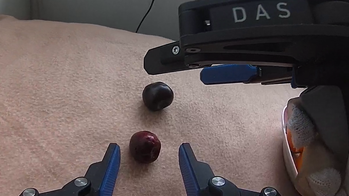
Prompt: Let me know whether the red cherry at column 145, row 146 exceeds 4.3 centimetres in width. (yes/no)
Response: no

